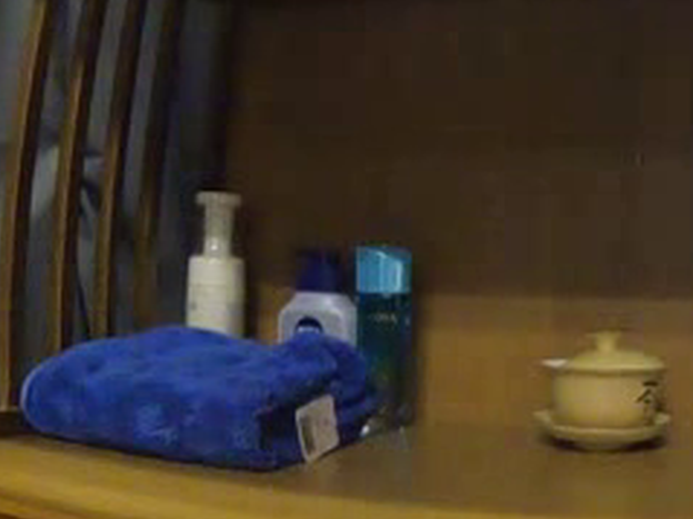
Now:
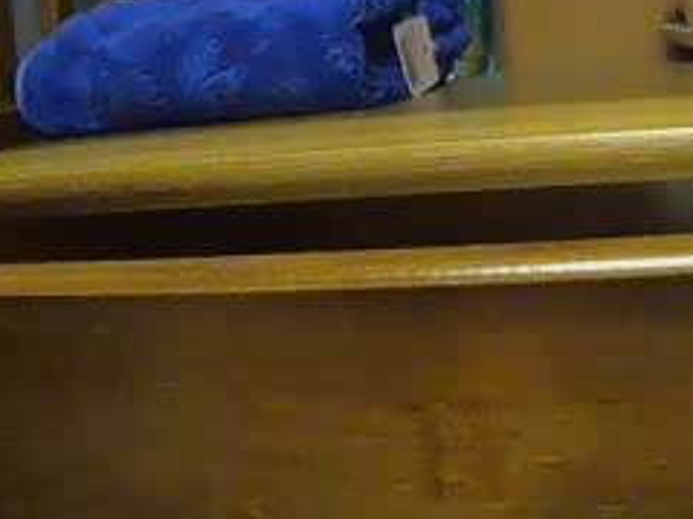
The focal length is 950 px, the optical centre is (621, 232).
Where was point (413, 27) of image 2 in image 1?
[316, 407]
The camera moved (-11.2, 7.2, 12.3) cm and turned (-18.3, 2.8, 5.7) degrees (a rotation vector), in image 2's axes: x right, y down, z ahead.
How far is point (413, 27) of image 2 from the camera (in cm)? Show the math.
In image 1: (316, 407)
Lens distortion: too large to triangulate
Estimated depth ≈ 42.4 cm
